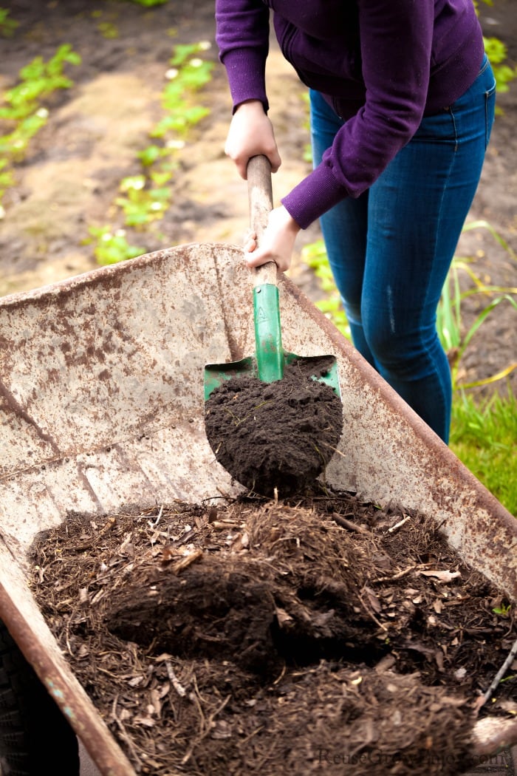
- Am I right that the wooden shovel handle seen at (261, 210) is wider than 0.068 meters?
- No.
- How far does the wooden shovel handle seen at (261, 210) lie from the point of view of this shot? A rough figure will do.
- The distance from the camera to the wooden shovel handle seen at (261, 210) comes out to 1.9 meters.
